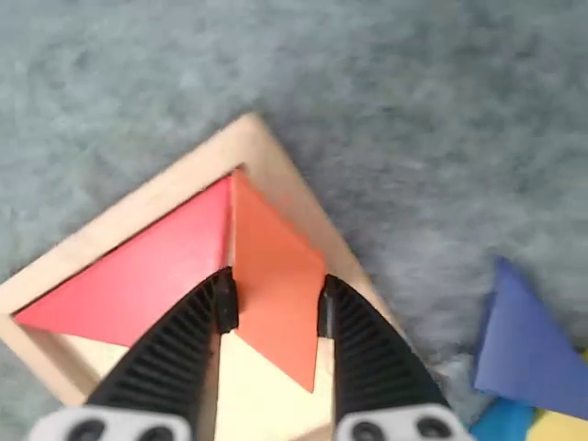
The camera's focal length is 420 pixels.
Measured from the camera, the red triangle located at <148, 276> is 14 cm away.
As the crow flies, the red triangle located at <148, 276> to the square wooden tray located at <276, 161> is 6 cm.
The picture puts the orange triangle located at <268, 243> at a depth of 12 cm.
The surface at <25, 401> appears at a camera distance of 18 cm.
